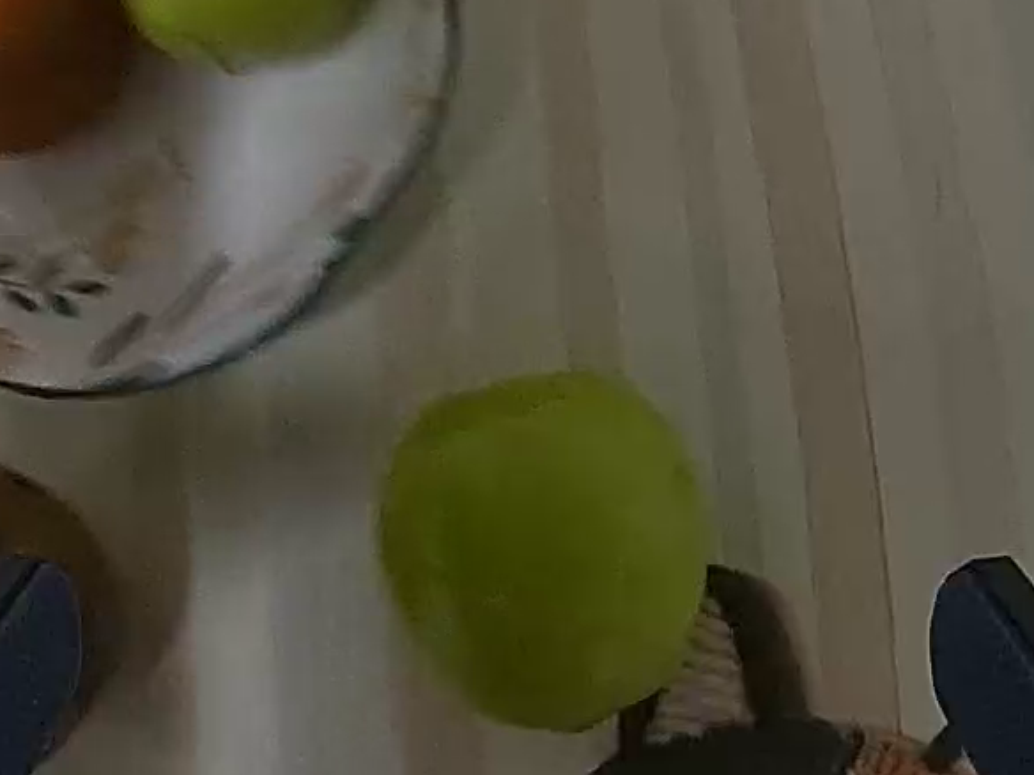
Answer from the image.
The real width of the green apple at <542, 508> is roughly 51 mm.
